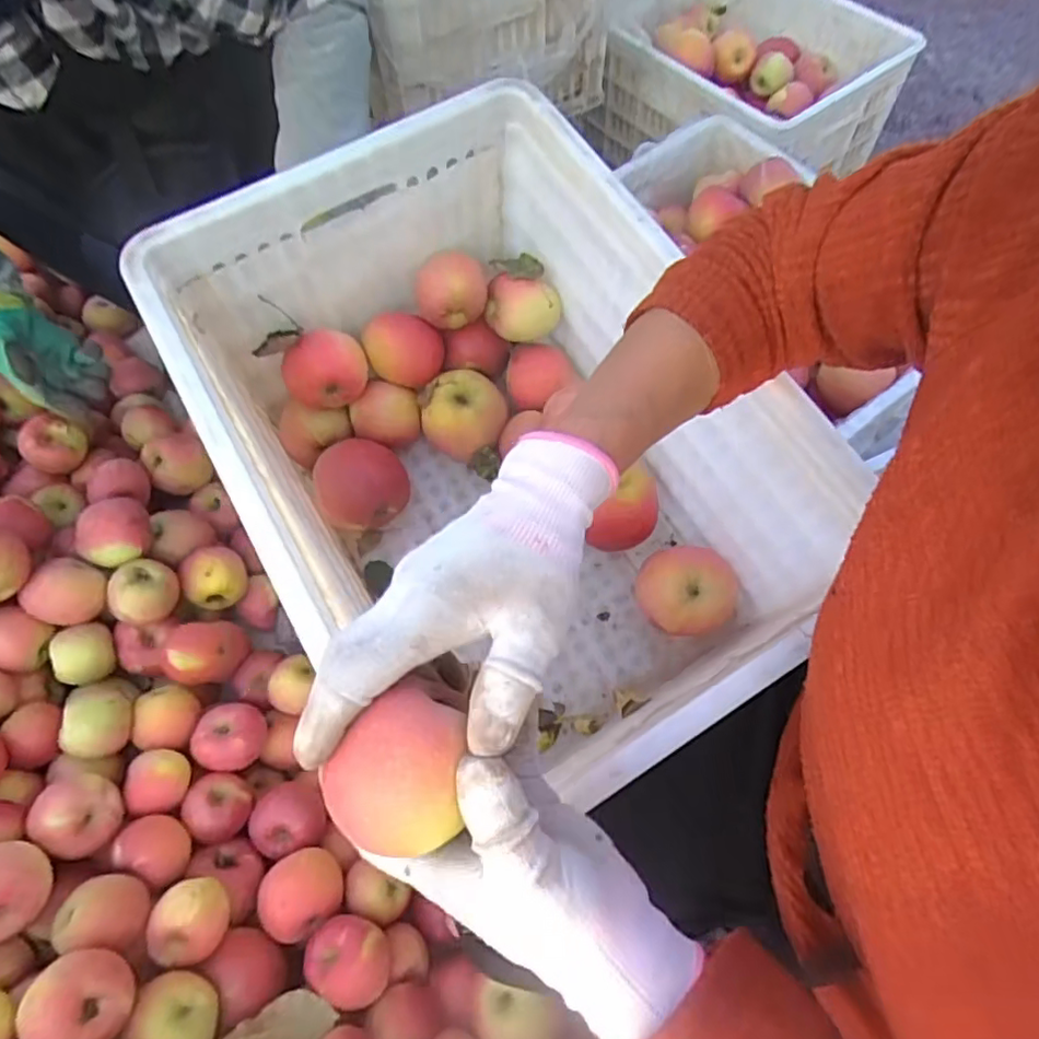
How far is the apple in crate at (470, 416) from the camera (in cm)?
65.4
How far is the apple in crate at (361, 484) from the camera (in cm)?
63.1
